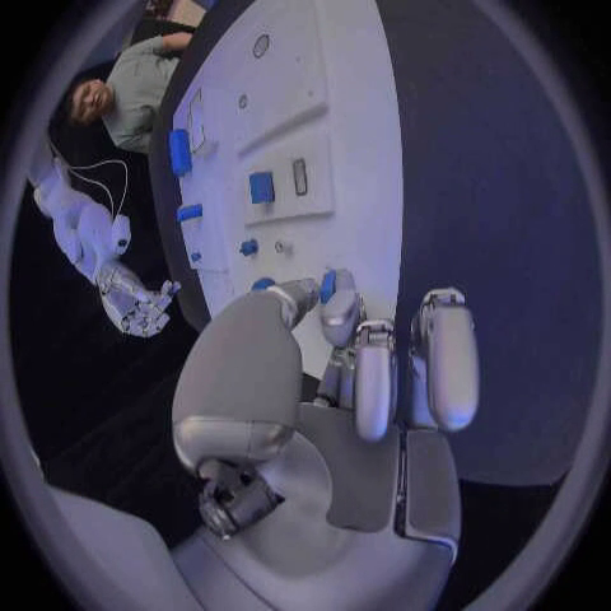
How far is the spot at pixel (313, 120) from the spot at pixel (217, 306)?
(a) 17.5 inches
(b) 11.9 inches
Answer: (b)
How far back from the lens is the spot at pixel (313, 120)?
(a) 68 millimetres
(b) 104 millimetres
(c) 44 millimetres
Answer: (b)
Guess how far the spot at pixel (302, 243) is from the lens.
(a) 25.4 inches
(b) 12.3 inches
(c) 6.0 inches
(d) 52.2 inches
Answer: (c)
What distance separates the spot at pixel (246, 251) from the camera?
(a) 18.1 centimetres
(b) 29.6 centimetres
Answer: (a)
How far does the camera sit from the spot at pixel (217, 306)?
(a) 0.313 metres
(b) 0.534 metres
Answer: (a)
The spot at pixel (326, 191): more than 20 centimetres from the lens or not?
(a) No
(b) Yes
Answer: (a)
